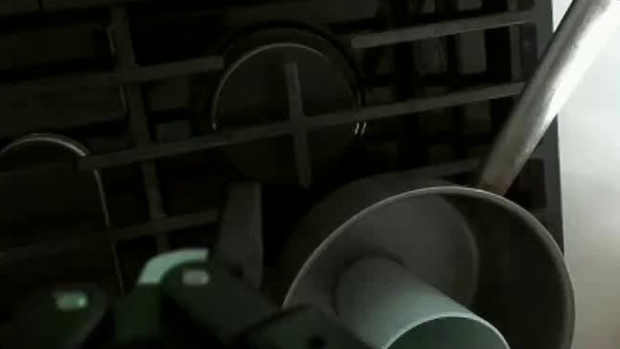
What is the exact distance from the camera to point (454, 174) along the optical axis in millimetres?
486

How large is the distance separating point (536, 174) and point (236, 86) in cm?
23.5

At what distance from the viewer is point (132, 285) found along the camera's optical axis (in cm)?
50.0

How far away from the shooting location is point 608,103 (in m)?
0.556

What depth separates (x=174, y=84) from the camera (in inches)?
18.53

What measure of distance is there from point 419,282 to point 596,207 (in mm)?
220

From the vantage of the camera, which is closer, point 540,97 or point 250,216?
point 250,216

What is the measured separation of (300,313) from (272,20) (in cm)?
39.8

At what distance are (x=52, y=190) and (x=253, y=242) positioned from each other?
0.377 meters

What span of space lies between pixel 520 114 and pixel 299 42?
0.523 ft

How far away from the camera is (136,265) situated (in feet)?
1.628

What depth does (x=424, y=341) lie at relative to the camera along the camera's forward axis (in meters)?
0.392

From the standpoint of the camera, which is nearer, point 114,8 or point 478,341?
point 478,341

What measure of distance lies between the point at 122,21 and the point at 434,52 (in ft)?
0.728

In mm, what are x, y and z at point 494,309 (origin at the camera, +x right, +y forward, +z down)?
(134, 508, 98)

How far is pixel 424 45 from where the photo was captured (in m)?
0.501

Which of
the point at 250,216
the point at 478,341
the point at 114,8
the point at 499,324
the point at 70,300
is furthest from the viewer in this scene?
the point at 499,324

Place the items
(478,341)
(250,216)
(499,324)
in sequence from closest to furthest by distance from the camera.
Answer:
(250,216) < (478,341) < (499,324)

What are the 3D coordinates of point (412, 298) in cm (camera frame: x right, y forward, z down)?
(6.0, 41.0, 7.2)

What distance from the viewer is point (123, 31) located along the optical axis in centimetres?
44.1

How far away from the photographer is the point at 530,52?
1.637ft

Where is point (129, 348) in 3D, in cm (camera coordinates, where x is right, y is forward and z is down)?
(-2.9, 11.3, 2.8)

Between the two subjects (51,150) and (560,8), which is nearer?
(51,150)
